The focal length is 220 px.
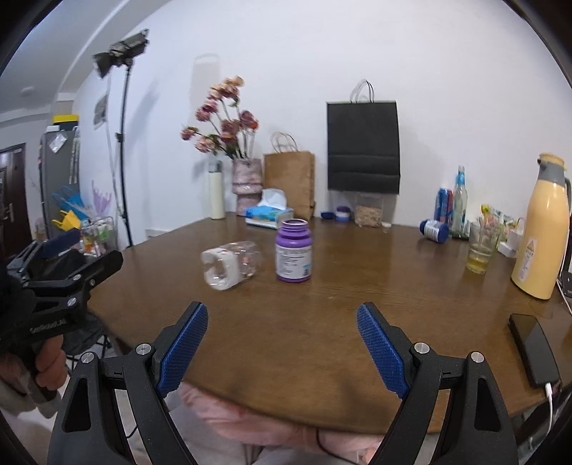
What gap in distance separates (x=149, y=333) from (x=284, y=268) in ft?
0.761

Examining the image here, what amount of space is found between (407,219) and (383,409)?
78.5 cm

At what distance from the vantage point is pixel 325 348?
0.222 metres

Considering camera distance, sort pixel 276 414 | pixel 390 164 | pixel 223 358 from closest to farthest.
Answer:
1. pixel 276 414
2. pixel 223 358
3. pixel 390 164

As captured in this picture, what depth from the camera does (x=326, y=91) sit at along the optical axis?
71.4 cm

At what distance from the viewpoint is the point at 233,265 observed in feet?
1.086

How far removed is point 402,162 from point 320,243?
48.8 centimetres

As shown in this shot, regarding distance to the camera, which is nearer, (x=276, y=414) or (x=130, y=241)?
(x=276, y=414)

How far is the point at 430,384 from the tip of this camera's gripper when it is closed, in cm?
9.4

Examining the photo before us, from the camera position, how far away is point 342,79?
672 mm

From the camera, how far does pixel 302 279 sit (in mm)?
369

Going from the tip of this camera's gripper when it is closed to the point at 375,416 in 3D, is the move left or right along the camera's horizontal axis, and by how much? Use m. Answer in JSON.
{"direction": "right", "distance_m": 0.078}

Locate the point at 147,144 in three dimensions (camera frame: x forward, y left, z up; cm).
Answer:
(112.5, 88.2, 63.8)

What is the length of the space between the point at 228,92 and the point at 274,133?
0.312 meters

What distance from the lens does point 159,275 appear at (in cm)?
38.5

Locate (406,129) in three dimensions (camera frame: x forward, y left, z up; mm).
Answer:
(656, -467, 430)

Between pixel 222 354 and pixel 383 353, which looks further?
pixel 222 354

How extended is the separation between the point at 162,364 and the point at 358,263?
432 mm

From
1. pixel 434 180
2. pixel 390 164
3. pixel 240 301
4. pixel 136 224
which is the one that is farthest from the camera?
pixel 136 224

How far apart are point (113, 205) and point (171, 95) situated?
42.90 inches

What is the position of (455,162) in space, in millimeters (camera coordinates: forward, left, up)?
(615, -668, 310)

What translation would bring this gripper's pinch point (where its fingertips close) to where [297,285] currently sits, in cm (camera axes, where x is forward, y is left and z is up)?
(23.0, -2.4, -3.5)

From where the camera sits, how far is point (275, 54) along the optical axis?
0.715m

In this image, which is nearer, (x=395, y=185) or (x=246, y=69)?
(x=395, y=185)

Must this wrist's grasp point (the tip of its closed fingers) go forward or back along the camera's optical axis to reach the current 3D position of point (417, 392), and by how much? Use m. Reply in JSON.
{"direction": "back", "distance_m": 0.082}

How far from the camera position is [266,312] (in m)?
0.291

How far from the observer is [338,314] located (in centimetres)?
28.3
